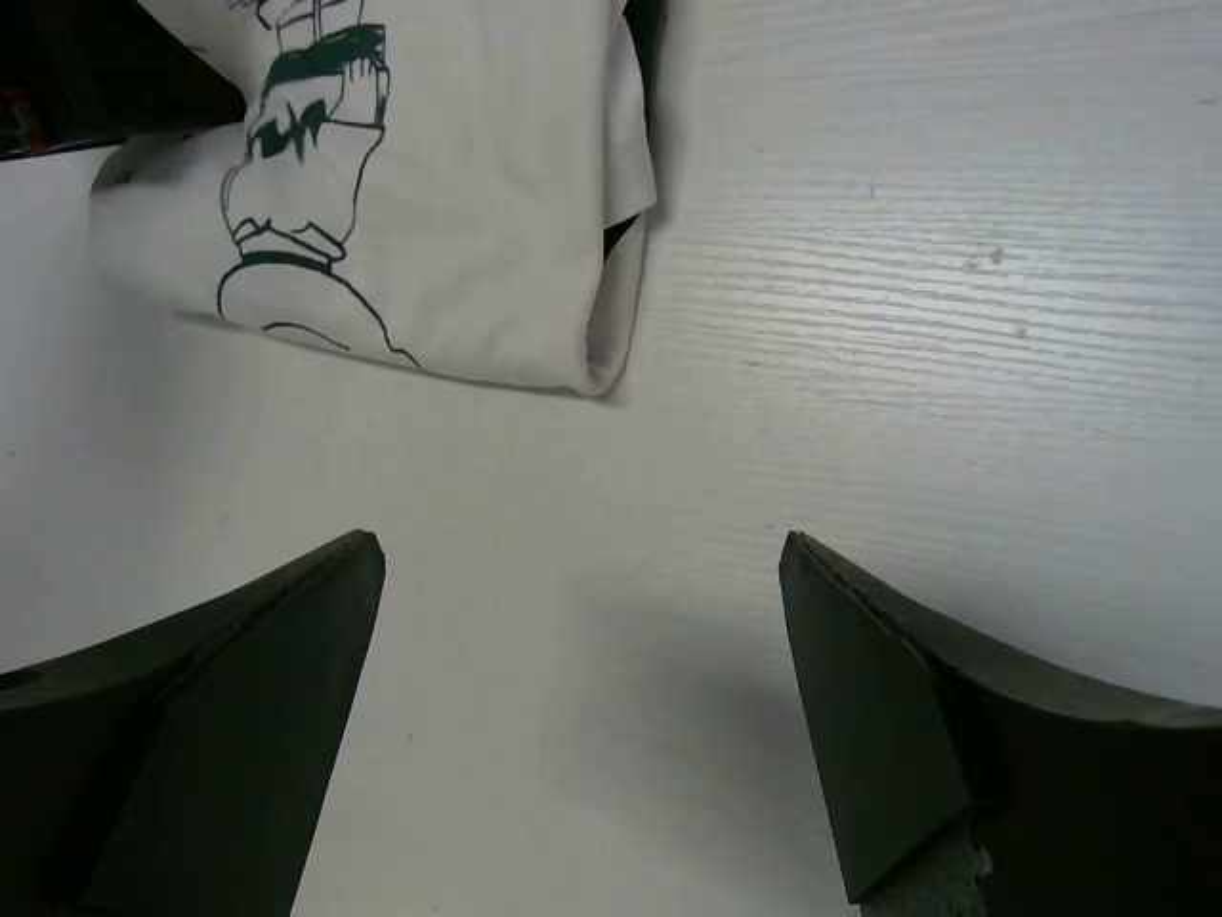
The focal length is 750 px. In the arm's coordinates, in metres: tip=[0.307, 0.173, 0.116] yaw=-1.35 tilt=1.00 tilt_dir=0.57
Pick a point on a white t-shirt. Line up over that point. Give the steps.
White t-shirt: pixel (409, 201)
Spot straight below the gripper: (742, 529)
Error right in the image ~ -0.113 m
Error up in the image ~ 0.114 m
Image right, in the arm's axes = (cos(yaw), sin(yaw)) = (cos(-1.35), sin(-1.35)) = (0.219, -0.976)
Image up, in the arm's axes = (-sin(yaw), cos(yaw)) = (0.976, 0.219)
Move = error right * image right + error up * image up = -0.113 * (0.219, -0.976) + 0.114 * (0.976, 0.219) = (0.087, 0.135) m
Goal = tip + move = (0.307, 0.173) + (0.087, 0.135) = (0.394, 0.308) m
Length of the move = sqrt(0.087**2 + 0.135**2) = 0.161 m
Lined up before the move (within 0.02 m)? 0.161 >= 0.02, so no
